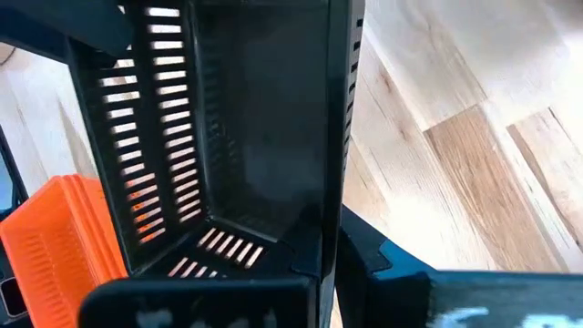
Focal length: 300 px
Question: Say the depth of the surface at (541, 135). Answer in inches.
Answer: around 7.2 in

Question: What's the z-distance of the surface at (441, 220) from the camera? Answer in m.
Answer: around 0.208 m

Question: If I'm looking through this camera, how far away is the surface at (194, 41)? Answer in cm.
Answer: around 12.7 cm

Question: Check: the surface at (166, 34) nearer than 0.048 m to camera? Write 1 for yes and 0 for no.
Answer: 0

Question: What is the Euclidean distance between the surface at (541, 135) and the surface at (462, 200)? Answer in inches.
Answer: around 2.4 in

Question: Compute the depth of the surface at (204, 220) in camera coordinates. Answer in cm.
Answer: around 15.2 cm

